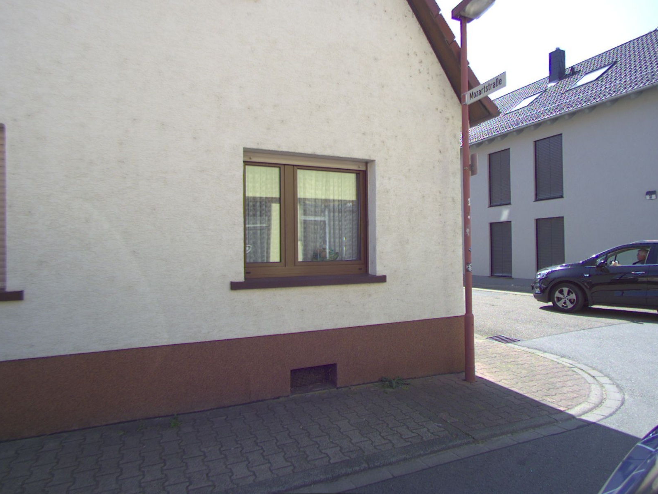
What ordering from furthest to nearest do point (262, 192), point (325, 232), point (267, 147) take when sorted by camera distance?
point (325, 232) > point (262, 192) > point (267, 147)

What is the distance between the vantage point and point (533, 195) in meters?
15.6

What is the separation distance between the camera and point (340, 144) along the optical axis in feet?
15.1

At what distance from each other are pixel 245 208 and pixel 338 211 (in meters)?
1.24

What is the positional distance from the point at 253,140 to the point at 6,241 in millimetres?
2287

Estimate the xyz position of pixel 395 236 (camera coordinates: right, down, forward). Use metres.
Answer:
(0.79, -0.13, 4.89)

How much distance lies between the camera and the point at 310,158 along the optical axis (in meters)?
4.62

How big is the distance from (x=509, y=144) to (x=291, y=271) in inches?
584

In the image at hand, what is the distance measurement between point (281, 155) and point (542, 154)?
46.0 ft

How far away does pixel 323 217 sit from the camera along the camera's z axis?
504cm

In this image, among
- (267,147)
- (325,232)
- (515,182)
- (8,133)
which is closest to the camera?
(8,133)

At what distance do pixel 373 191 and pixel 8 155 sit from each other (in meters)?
3.53

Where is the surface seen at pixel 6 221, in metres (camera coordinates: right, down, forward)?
(-2.64, -0.20, 3.30)

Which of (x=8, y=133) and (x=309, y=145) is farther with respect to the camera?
(x=309, y=145)

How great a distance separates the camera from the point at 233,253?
13.3ft

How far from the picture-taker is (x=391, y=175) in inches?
192

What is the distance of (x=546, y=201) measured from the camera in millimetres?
15157

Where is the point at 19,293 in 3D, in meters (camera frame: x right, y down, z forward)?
(-2.49, 0.36, 3.25)

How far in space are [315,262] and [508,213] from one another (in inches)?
560

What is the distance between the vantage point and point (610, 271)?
9.05 meters

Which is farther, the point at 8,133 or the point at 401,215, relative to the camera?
the point at 401,215

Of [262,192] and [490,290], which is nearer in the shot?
[262,192]

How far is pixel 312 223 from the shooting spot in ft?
16.1
